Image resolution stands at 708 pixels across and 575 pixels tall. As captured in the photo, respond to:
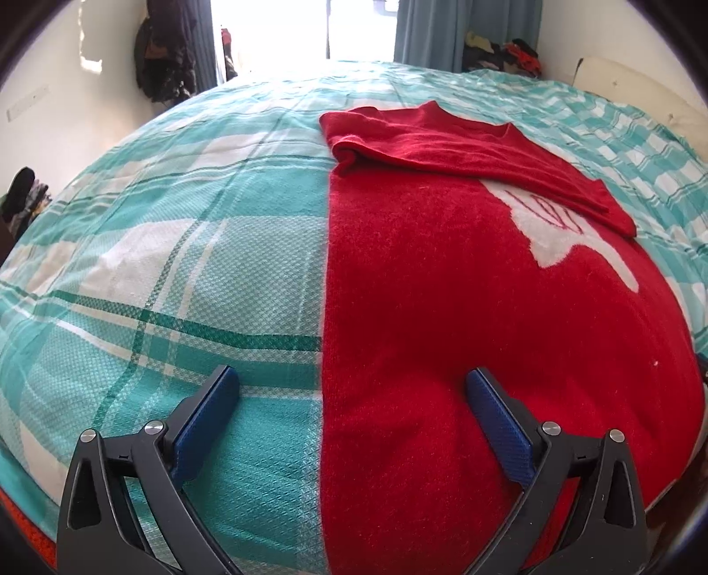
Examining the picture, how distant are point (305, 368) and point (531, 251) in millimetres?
130

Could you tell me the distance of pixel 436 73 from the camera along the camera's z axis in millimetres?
909

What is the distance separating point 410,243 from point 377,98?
39.3cm

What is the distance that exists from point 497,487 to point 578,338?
0.248 feet

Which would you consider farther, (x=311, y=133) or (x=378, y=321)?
(x=311, y=133)

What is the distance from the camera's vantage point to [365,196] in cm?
15.9

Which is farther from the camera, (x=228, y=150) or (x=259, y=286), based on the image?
(x=228, y=150)

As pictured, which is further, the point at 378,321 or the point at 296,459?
the point at 378,321

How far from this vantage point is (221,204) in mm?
166

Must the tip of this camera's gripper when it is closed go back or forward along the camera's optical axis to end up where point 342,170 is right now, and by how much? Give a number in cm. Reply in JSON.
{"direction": "forward", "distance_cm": 5.3}

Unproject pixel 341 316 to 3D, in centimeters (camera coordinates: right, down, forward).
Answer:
(-0.4, 0.9, 10.3)

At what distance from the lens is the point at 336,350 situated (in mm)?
95

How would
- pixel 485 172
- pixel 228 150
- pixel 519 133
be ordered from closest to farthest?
pixel 485 172
pixel 228 150
pixel 519 133

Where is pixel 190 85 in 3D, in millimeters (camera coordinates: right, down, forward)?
(-1285, -1659, 1420)

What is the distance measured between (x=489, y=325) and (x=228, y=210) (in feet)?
0.533

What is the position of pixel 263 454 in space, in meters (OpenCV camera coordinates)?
(-0.028, 0.052, 0.074)

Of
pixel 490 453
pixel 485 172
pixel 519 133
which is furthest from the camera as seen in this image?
pixel 519 133

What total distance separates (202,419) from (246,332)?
0.041 m

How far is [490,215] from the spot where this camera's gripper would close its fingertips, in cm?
12.0

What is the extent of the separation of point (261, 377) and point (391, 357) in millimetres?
48

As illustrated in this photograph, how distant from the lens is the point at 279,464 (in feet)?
0.235

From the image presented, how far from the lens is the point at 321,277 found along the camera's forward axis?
0.118m

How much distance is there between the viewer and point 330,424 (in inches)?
3.10

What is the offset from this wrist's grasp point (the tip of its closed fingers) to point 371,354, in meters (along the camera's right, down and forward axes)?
(0.007, -0.013, -0.036)

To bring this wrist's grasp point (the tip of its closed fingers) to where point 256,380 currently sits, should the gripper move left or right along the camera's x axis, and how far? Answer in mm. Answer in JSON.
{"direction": "left", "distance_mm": 35}

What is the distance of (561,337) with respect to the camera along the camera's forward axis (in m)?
0.093

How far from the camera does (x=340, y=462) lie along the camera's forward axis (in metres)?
0.071
